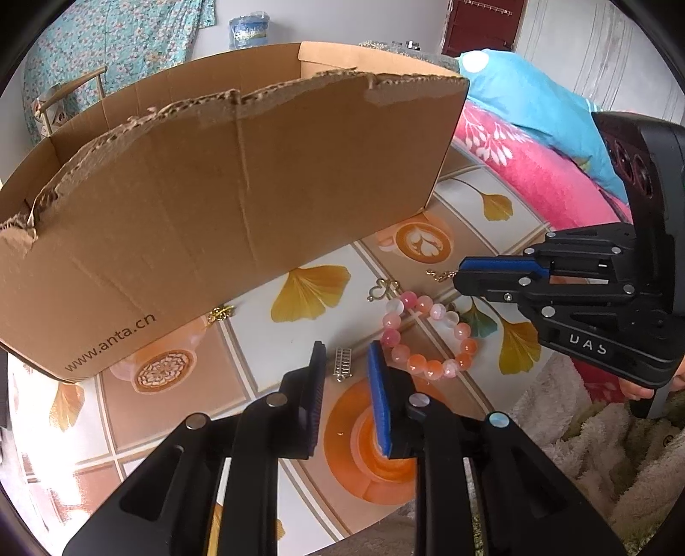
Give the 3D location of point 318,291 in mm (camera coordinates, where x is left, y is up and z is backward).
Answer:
(14, -2, -149)

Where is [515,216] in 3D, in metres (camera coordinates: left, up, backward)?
(-0.167, 0.069, -0.207)

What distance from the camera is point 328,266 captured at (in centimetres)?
16.0

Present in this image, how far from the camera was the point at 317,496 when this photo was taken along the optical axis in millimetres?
89

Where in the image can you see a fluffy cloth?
(591,462)

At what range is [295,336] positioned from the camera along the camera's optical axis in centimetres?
13.3

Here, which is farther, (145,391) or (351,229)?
(351,229)

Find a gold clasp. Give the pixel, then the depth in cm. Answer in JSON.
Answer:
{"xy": [382, 290], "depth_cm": 15.3}

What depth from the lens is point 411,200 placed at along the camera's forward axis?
6.88 inches

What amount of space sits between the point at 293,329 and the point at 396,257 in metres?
0.081

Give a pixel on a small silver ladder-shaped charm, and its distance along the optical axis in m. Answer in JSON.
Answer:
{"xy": [342, 364], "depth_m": 0.127}

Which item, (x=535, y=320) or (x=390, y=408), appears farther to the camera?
(x=535, y=320)

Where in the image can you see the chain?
(441, 275)

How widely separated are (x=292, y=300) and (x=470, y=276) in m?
0.105

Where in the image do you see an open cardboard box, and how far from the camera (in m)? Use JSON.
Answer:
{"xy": [222, 205], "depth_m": 0.091}

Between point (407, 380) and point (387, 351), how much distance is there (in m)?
0.040

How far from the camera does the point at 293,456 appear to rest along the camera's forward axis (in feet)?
0.212

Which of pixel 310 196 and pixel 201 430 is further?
pixel 310 196

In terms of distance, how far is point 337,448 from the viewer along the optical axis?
0.339 feet

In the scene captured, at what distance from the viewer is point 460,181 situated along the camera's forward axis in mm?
227

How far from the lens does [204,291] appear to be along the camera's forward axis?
121 mm

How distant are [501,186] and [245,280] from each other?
0.264m
